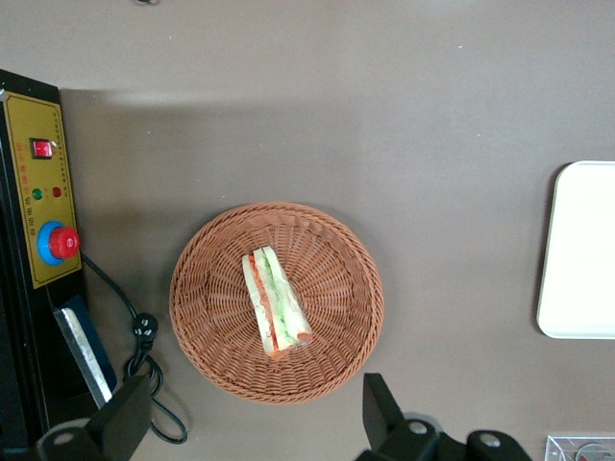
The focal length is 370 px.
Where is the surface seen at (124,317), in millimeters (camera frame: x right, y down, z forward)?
(-280, 124, 560)

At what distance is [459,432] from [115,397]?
2.021ft

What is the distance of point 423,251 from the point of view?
0.548m

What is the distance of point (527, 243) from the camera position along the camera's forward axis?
1.786 ft

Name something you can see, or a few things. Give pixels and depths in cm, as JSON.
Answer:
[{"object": "sandwich", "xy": [276, 302], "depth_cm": 47.3}]

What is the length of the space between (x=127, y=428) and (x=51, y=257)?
40.8cm

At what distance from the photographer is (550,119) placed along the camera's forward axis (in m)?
0.518

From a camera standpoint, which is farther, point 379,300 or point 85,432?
point 379,300

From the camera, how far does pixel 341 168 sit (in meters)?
0.530

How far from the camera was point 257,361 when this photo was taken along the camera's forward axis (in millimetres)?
548

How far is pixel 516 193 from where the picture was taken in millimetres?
534

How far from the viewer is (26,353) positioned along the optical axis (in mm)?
404

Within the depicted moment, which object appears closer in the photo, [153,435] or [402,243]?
[402,243]

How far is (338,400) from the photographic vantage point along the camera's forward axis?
583 mm

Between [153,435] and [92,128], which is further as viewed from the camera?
[153,435]

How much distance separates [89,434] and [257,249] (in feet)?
1.399

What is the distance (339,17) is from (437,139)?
21.3cm

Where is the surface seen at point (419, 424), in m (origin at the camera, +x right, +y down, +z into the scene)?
(0.032, 0.055, 0.107)
